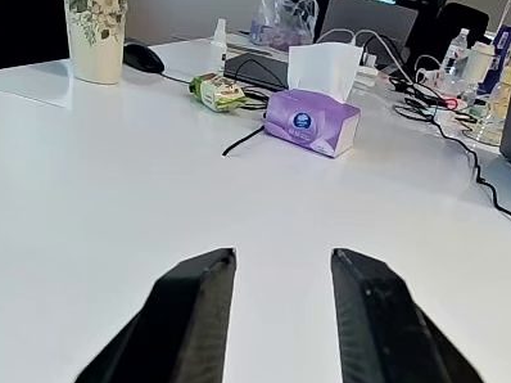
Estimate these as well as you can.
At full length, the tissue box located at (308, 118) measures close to 13.9 cm.
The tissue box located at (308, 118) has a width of 7.7 cm.
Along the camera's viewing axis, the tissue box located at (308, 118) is 56.1 cm out.
